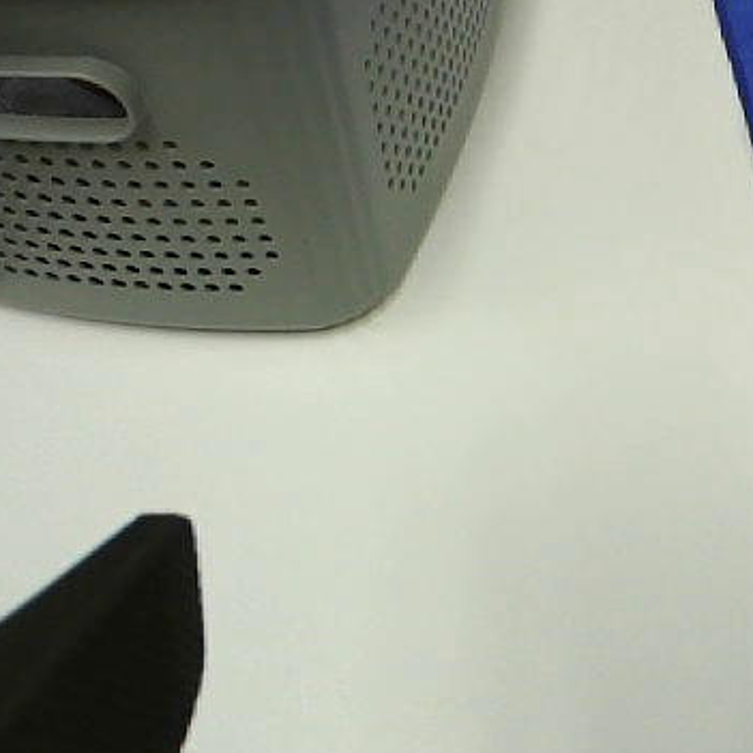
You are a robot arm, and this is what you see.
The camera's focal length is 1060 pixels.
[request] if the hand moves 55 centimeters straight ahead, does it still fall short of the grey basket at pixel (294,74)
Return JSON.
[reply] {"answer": false}
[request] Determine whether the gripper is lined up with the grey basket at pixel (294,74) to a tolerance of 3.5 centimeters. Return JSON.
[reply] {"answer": false}
